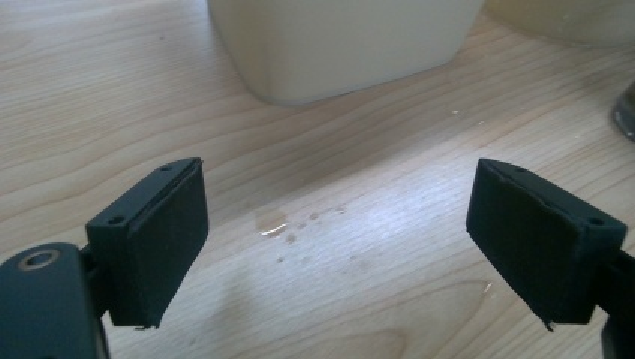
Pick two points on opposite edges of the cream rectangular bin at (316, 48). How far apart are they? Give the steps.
Physical size ≈ 13.7 cm
Edge pixels: (229, 52), (456, 52)
Size in the image = 456 - 229 = 227 px
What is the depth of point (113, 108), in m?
0.178
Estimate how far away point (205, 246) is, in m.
0.138
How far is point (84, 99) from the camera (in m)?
0.181
